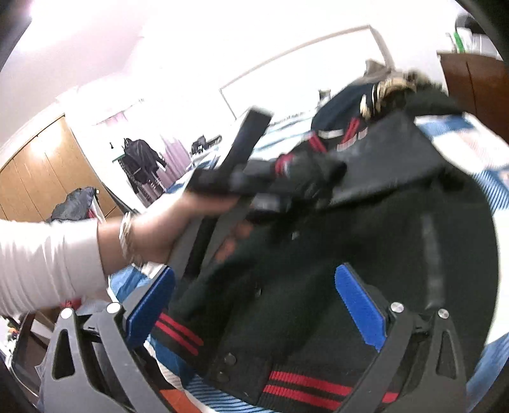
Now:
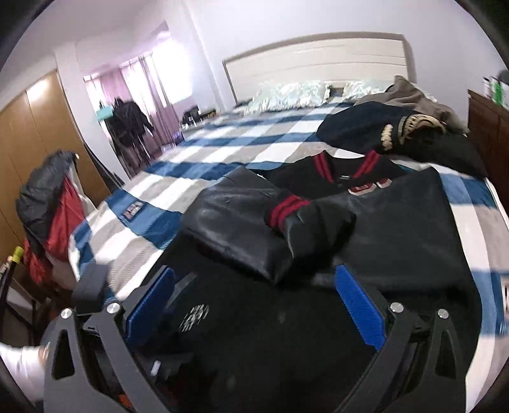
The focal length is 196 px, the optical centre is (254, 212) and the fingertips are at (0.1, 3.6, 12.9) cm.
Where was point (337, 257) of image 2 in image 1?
[335, 188]
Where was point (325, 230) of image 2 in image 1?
[320, 169]
